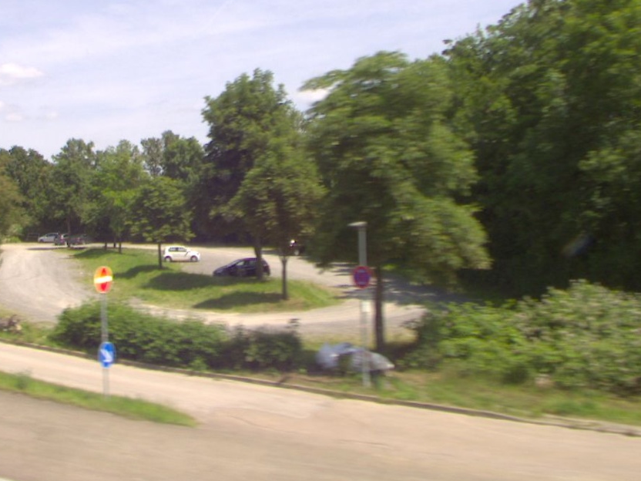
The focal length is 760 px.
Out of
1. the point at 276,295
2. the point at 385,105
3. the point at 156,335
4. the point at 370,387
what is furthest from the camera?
the point at 276,295

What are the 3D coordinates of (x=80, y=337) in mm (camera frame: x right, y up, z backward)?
(-8375, -3287, -25518)

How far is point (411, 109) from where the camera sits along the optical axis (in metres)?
21.3

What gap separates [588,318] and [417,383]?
513 centimetres

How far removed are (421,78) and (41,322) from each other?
68.6ft

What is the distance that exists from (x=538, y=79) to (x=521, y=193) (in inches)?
213

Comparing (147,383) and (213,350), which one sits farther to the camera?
(213,350)

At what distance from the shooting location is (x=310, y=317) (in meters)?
34.1

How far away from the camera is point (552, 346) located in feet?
71.9

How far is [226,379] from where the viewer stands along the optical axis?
21391 millimetres

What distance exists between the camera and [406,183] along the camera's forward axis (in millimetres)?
20798

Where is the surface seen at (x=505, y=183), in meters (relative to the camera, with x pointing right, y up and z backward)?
(8.14, 2.52, -37.15)

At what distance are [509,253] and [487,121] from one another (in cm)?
783

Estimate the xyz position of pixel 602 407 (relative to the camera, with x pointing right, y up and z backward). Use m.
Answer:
(6.38, -3.75, -19.43)

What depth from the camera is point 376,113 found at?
2088 centimetres

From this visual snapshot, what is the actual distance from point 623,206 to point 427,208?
1479cm

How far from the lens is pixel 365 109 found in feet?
70.4

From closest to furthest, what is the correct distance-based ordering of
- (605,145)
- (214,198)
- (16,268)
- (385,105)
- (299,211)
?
(385,105), (605,145), (299,211), (214,198), (16,268)

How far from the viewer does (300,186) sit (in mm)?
36389

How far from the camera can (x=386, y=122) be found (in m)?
20.4

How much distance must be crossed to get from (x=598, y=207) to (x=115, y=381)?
2072cm

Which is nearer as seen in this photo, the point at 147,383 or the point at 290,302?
the point at 147,383

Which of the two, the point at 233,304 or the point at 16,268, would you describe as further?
the point at 16,268
